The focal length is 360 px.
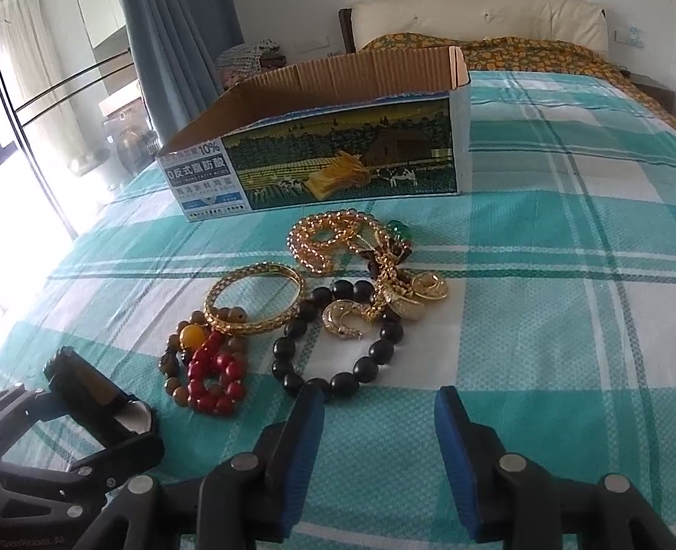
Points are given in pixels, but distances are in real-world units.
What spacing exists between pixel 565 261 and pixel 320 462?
18.2 centimetres

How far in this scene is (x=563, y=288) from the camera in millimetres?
176

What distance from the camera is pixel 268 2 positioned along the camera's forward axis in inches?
79.27

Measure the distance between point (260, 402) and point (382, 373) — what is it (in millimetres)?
65

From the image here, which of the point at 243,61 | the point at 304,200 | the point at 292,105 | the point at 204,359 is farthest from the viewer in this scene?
the point at 243,61

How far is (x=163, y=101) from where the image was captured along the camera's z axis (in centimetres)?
154.8

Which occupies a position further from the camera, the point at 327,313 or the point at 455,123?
the point at 455,123

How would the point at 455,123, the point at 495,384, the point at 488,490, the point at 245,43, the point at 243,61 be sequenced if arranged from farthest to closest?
the point at 245,43 → the point at 243,61 → the point at 455,123 → the point at 495,384 → the point at 488,490

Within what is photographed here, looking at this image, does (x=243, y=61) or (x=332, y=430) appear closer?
(x=332, y=430)

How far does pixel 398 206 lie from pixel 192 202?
8.07 inches

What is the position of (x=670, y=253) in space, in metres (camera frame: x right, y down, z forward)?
(0.226, -0.020, 0.166)

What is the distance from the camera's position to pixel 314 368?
0.182 m

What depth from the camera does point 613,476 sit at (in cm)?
5.3

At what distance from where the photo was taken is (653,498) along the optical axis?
0.263 feet

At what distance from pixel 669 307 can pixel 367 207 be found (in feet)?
0.764

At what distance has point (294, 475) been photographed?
0.077 metres

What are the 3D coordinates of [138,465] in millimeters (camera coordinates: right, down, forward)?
(-99, 88, 135)

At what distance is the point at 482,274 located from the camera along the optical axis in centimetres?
20.0

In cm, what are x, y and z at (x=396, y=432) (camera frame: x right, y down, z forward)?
(2.4, 6.8, 14.4)

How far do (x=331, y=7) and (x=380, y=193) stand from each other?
8.034ft

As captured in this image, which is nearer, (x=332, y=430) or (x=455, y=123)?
(x=332, y=430)

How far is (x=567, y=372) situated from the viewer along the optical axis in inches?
5.49

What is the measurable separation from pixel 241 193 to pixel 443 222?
18.1 cm
